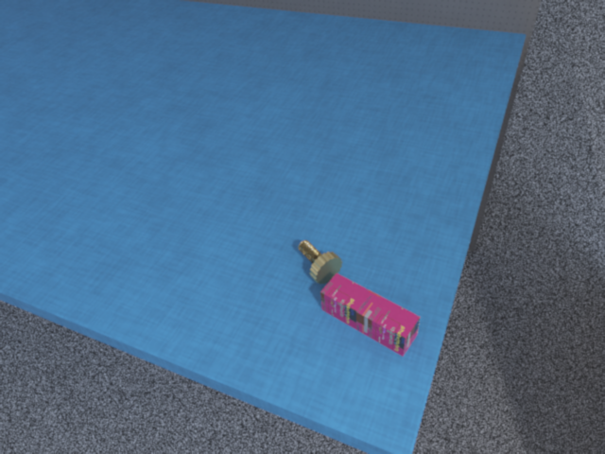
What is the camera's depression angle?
46°
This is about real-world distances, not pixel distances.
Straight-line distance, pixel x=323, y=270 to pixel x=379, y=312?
85 millimeters
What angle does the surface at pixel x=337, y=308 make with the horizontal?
90°
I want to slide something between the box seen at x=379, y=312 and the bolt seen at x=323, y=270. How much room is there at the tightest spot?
17 millimeters
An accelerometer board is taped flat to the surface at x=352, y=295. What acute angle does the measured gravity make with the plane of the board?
90°
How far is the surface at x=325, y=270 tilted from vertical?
1°
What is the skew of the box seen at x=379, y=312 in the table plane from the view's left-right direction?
37°
